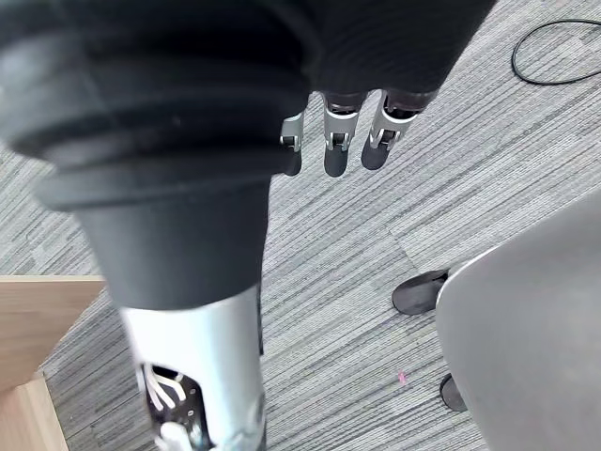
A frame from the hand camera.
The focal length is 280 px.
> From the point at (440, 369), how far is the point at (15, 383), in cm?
102 centimeters
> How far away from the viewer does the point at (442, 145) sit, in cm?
55 centimeters
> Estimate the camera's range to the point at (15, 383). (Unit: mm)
715 millimeters
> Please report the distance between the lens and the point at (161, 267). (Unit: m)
0.04 meters
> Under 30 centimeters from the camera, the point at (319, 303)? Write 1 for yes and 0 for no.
0
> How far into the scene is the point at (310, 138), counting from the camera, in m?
0.63 meters
